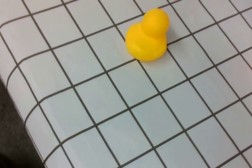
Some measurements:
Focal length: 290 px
### need width of the duck near (x=148, y=35)
A rough figure will do.
45 millimeters

### What distance separates the duck near (x=148, y=35) from the camera? A rough figure will do.
305 millimeters

